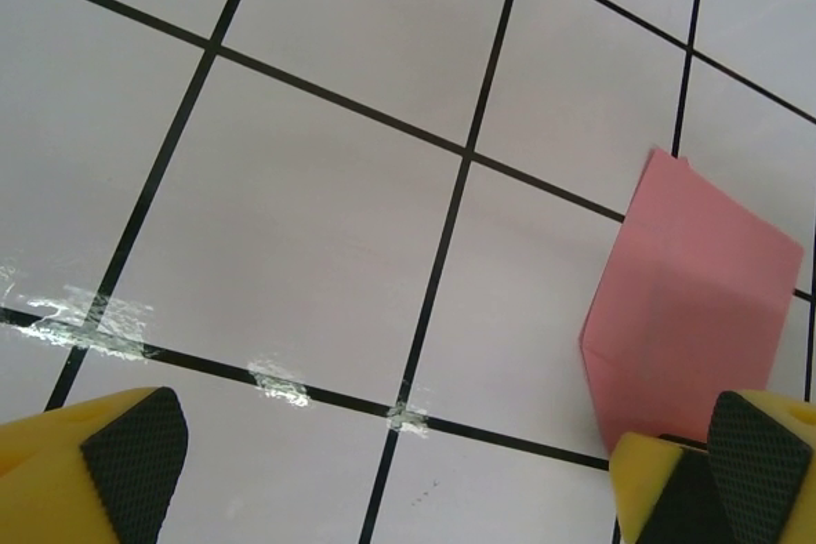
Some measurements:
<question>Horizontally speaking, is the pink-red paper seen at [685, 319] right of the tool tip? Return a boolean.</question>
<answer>True</answer>
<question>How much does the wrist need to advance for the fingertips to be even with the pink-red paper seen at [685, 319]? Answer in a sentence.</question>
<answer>The forward distance from the fingertips along the tool axis to the pink-red paper seen at [685, 319] is 0.127 m.</answer>
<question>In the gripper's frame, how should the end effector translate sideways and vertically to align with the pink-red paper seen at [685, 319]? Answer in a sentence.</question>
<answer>The alignment correction needed for the pink-red paper seen at [685, 319] in the end effector's frame is 0.107 m right and 0.076 m down.</answer>
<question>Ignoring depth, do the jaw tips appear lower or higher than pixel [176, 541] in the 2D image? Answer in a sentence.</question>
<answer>The jaw tips are higher in the 2D image.</answer>
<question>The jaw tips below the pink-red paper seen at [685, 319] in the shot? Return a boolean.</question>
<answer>True.</answer>
